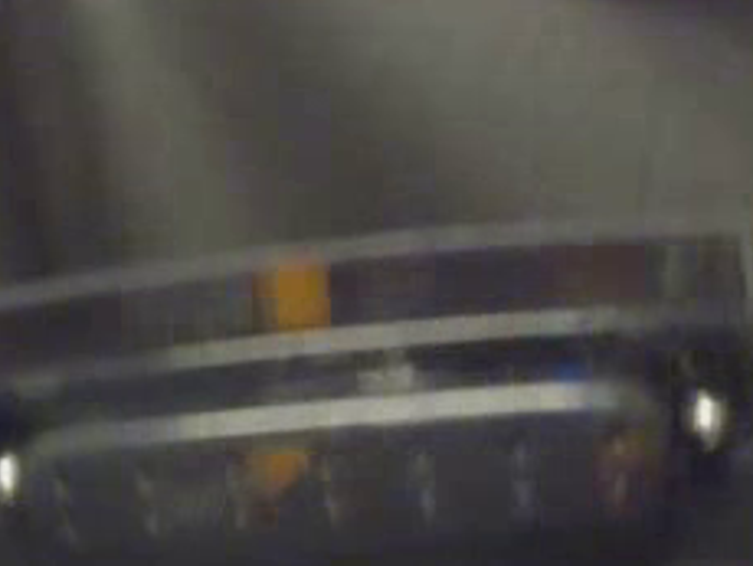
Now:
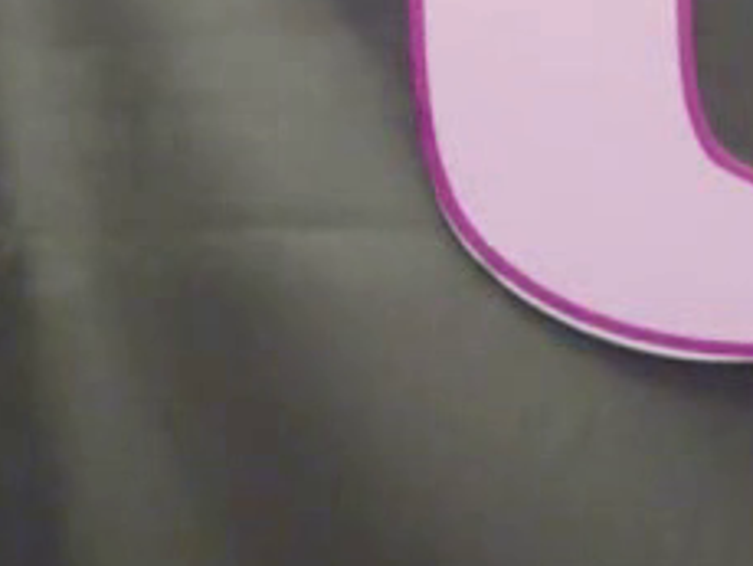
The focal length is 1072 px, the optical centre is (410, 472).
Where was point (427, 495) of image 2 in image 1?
[415, 105]
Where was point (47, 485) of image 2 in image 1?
[94, 127]
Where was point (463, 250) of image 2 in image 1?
out of view
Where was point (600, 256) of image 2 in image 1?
out of view
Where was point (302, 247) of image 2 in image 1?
out of view
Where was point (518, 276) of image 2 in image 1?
out of view
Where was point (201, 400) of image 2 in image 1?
[217, 44]
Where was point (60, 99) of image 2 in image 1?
out of view
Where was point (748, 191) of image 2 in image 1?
out of view
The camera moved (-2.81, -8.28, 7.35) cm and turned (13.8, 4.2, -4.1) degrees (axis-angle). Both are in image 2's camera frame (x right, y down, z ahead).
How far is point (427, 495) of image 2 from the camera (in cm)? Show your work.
Same point in image 1: (415, 105)
Lens distortion: too large to triangulate
Depth by eye ≈ 39.7 cm
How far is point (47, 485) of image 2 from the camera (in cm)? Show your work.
Same point in image 1: (94, 127)
Lens distortion: too large to triangulate
Depth by eye ≈ 38.3 cm
